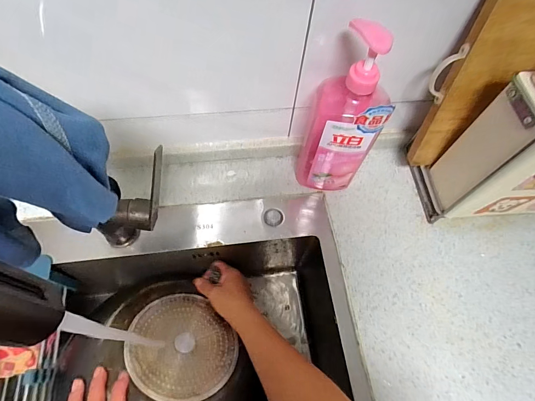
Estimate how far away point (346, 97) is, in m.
0.41
